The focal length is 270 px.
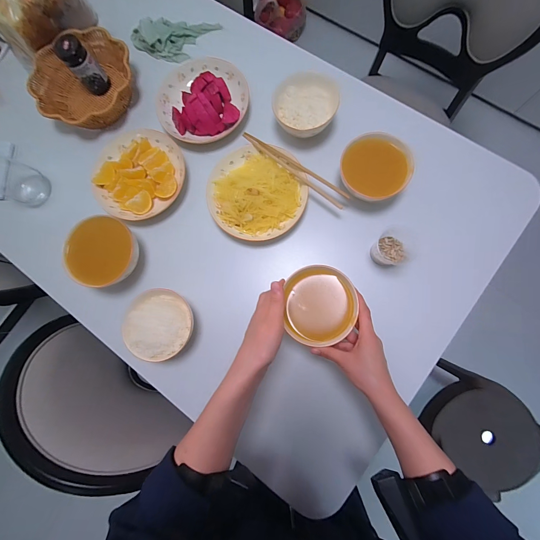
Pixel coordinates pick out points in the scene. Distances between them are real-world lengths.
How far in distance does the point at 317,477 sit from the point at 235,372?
0.354 m

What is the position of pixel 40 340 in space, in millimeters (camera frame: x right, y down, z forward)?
(-505, 154, 592)

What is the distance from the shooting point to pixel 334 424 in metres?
0.536

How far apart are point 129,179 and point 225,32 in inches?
17.78

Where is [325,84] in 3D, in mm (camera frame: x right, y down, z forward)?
(115, -386, 559)

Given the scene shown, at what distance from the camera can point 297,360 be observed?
559mm

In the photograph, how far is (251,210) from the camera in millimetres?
549

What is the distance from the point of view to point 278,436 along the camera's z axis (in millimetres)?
533

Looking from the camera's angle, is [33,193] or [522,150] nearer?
[33,193]

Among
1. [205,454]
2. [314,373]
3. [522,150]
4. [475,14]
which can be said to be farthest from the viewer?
[522,150]

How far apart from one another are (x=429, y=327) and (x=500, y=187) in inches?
12.79

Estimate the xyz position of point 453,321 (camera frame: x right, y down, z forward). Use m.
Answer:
(0.360, 0.101, 0.528)

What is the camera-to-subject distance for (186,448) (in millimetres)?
308

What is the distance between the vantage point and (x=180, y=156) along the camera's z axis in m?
0.599

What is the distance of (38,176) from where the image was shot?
639 mm

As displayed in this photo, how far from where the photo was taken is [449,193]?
57.7 centimetres

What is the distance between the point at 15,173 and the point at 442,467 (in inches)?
39.96

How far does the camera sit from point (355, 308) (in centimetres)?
44.8

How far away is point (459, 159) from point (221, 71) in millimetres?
565

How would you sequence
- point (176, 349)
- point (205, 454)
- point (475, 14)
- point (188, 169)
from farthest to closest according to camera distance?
point (475, 14), point (188, 169), point (176, 349), point (205, 454)

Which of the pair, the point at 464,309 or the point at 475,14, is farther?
the point at 475,14

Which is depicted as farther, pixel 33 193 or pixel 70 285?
pixel 33 193

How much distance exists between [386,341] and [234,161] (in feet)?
1.671
